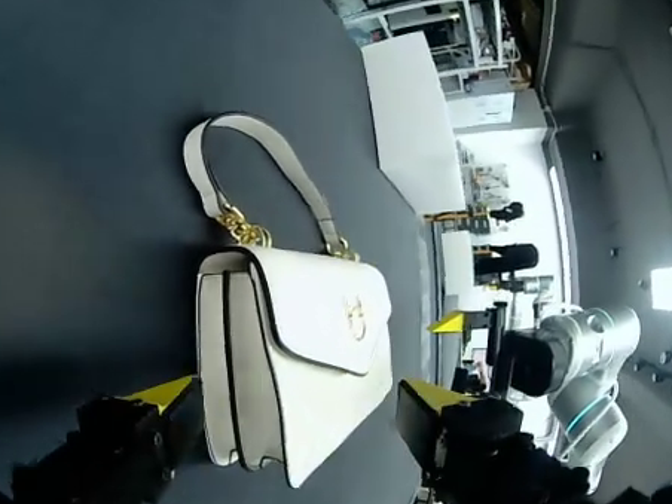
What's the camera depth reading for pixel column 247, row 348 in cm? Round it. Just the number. 16
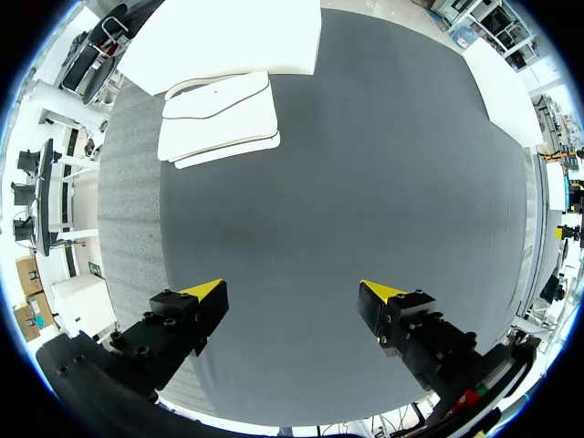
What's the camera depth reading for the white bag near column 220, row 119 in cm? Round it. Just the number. 25
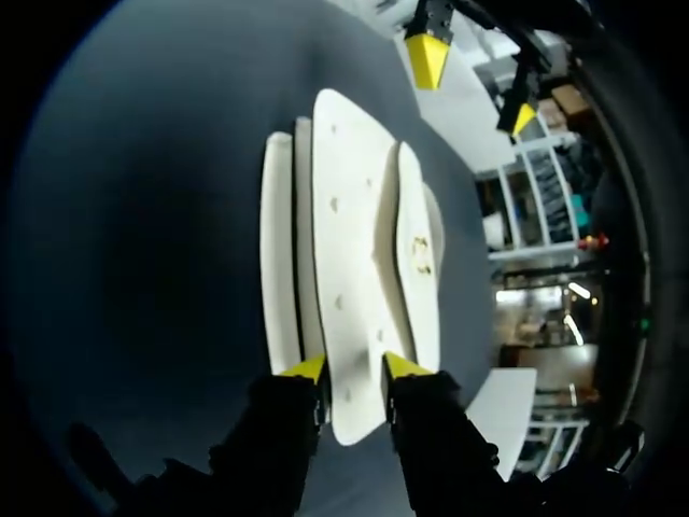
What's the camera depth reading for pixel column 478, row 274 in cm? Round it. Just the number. 47
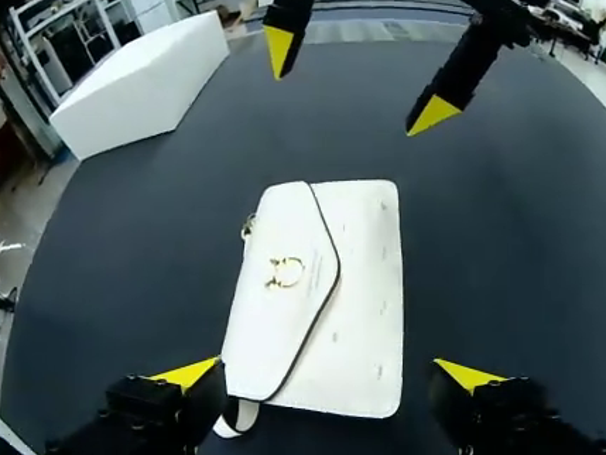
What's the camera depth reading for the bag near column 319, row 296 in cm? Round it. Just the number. 21
